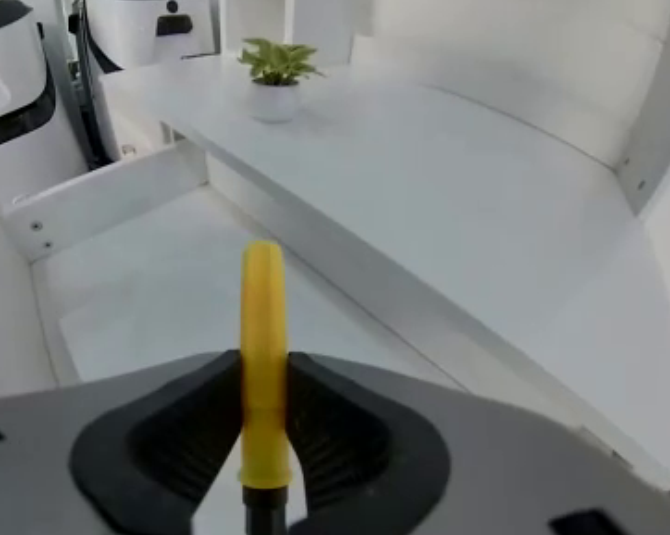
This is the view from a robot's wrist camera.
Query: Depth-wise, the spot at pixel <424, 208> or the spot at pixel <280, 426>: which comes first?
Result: The spot at pixel <280, 426>.
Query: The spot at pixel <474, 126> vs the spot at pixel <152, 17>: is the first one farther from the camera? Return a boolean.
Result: False
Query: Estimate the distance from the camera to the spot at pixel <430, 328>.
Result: 0.254 meters.
